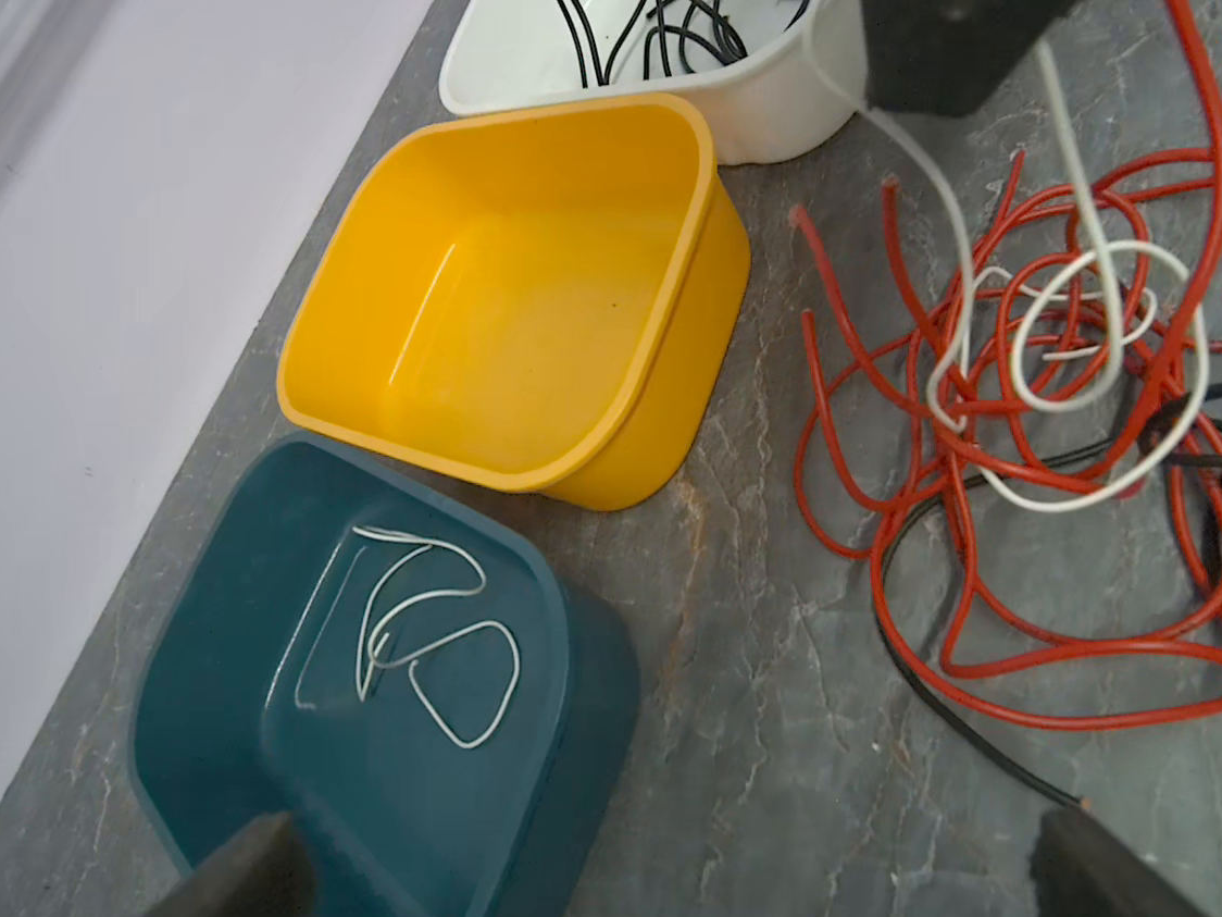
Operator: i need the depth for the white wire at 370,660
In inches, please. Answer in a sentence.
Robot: Relative to the camera, the white wire at 370,660 sits at a depth of 14.3 inches.
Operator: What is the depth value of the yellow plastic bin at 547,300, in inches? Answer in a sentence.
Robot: The yellow plastic bin at 547,300 has a depth from the camera of 15.3 inches.
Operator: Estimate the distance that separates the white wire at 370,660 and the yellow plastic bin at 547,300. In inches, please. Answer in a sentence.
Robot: Between the white wire at 370,660 and the yellow plastic bin at 547,300, the distance is 7.6 inches.
